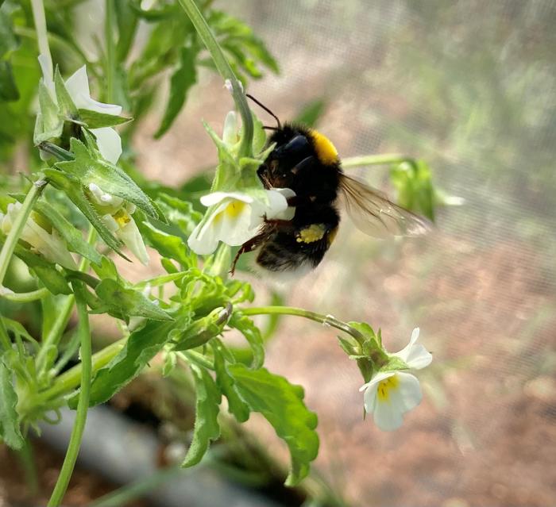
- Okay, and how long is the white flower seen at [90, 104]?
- Best guess, 12 millimeters.
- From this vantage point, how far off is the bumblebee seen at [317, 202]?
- It's about 140 millimeters away.
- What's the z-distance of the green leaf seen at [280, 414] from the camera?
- It's 134 millimeters away.
